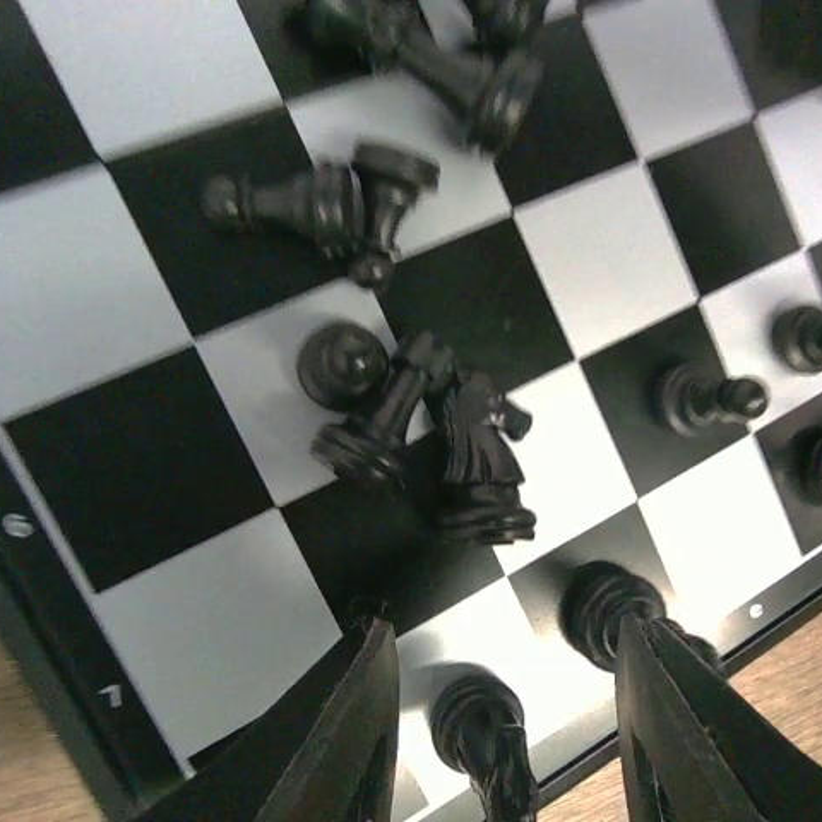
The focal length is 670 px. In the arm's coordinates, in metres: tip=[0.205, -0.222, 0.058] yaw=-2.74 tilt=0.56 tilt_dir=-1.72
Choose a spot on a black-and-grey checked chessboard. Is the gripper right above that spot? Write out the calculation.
Black-and-grey checked chessboard: at (682, 192)
Going straight down, the gripper lands at: (453, 607)
Gap right in the image ~ 0.050 m
Gap up in the image ~ 0.083 m
Image right, in the arm's axes = (cos(yaw), sin(yaw)) = (cos(-2.74), sin(-2.74)) = (-0.920, -0.391)
Image up, in the arm's axes = (-sin(yaw), cos(yaw)) = (0.391, -0.920)
Move = gap right * image right + gap up * image up = 0.050 * (-0.920, -0.391) + 0.083 * (0.391, -0.920) = (-0.014, -0.096) m
Target = tip + move = (0.205, -0.222) + (-0.014, -0.096) = (0.191, -0.318) m
Length of the move = sqrt((-0.014)**2 + (-0.096)**2) = 0.097 m
Lined up (within 0.02 m)? 0.097 >= 0.02, so no
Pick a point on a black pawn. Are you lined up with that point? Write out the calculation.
Black pawn: at (476, 718)
Going straight down, the gripper lands at: (453, 607)
Gap right in the image ~ 0.001 m
Gap up in the image ~ -0.018 m
Image right, in the arm's axes = (cos(yaw), sin(yaw)) = (cos(-2.74), sin(-2.74)) = (-0.920, -0.391)
Image up, in the arm's axes = (-sin(yaw), cos(yaw)) = (0.391, -0.920)
Move = gap right * image right + gap up * image up = 0.001 * (-0.920, -0.391) + (-0.018) * (0.391, -0.920) = (-0.008, 0.016) m
Target = tip + move = (0.205, -0.222) + (-0.008, 0.016) = (0.197, -0.206) m
Length of the move = sqrt((-0.008)**2 + 0.016**2) = 0.018 m
Lined up (within 0.02 m)? 0.018 < 0.02, so yes
